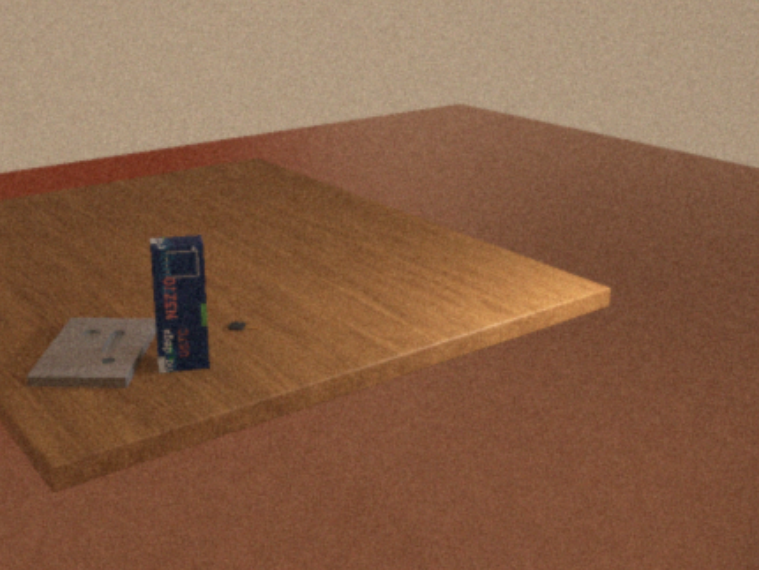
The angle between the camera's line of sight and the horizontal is 21°.
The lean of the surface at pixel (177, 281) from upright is 0°.
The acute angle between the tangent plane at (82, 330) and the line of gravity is 87°.
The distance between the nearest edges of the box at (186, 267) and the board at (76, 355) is 2.0 centimeters.
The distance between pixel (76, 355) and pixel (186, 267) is 18.0 centimeters.
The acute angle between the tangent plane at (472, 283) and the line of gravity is 90°.
